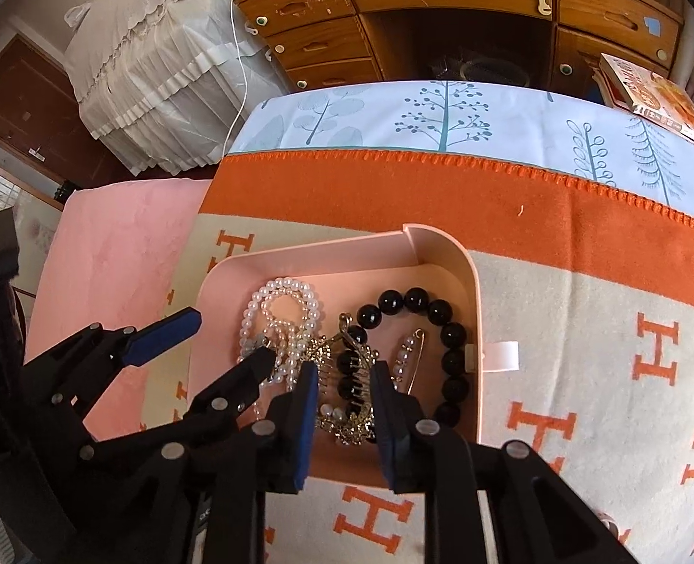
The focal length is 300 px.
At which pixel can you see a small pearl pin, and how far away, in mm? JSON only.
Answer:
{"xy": [409, 351], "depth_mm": 173}

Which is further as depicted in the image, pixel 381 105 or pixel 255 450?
pixel 381 105

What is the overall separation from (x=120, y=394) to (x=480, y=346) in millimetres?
656

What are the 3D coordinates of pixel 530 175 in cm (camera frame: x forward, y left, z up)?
(18.0, -13.3, 7.8)

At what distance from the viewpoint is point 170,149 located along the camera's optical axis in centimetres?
127.0

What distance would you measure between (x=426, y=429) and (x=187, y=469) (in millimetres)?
67

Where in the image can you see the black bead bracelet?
[441, 312]

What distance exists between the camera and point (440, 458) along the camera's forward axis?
0.207ft

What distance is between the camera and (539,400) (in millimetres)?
139

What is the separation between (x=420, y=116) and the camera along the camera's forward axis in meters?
0.23

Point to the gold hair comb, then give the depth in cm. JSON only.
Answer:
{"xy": [356, 389], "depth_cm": 16.8}

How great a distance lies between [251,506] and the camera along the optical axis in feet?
0.16

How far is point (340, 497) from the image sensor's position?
0.16 metres

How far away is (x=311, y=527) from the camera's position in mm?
158

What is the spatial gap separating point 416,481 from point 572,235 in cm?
18.3

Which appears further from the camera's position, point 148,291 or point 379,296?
point 148,291

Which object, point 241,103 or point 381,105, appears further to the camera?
point 241,103

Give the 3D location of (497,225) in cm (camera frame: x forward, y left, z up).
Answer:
(18.0, -10.0, 3.8)

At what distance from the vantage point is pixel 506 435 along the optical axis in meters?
0.14

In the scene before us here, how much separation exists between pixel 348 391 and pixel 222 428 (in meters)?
0.09
